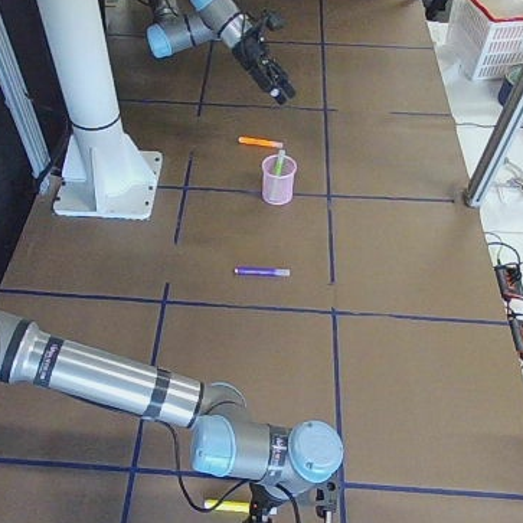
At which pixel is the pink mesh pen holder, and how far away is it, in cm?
(277, 180), 141.1 cm
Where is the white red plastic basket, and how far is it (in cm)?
(494, 29), 180.4 cm
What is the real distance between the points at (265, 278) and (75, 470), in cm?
61.1
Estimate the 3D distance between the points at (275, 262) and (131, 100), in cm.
81.4
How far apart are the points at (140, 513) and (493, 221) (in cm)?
127.0
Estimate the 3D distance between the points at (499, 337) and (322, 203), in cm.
56.4
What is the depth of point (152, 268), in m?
1.31
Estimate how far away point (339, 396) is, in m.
1.11
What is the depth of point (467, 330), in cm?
120.8
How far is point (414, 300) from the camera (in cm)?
126.0
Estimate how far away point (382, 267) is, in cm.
131.6
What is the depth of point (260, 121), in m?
1.65
